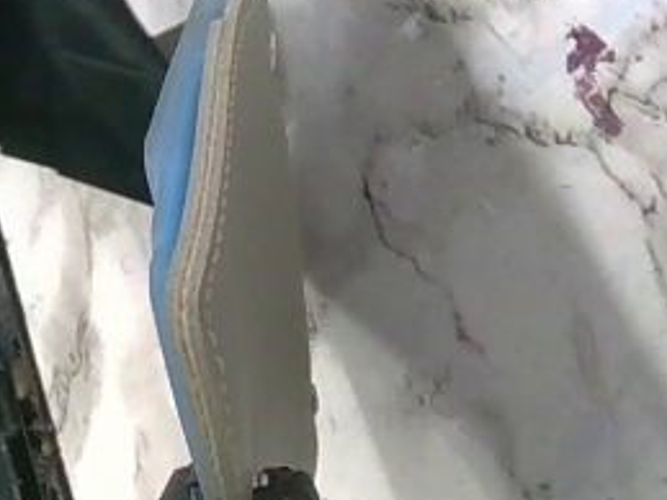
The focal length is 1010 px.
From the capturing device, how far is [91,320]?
319 millimetres

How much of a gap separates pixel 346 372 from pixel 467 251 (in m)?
0.045

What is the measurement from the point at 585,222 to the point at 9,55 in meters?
0.127

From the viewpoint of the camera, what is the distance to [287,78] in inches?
10.66

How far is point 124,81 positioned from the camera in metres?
0.209

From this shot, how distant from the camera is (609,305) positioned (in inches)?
8.15

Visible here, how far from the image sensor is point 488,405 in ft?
0.731

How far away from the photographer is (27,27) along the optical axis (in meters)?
0.213

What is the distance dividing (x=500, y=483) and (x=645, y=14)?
0.101 meters

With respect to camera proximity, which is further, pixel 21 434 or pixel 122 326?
pixel 21 434

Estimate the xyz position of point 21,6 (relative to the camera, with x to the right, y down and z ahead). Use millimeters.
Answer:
(-64, -50, 211)

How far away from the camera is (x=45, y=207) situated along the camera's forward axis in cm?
33.9

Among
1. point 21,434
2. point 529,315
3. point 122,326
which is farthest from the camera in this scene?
point 21,434

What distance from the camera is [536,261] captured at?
21.8 cm

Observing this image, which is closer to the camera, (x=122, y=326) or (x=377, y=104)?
(x=377, y=104)

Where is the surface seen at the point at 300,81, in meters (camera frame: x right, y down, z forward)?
(-0.009, -0.043, 0.267)

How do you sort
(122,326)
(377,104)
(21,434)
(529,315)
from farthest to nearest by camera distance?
(21,434), (122,326), (377,104), (529,315)

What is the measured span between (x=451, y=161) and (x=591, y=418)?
0.218ft

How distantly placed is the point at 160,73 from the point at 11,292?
175mm

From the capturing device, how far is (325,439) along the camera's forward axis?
0.826ft

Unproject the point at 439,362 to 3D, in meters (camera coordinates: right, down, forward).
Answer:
(0.024, 0.026, 0.232)

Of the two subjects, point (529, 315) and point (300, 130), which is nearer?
point (529, 315)

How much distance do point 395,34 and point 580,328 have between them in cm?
8.6
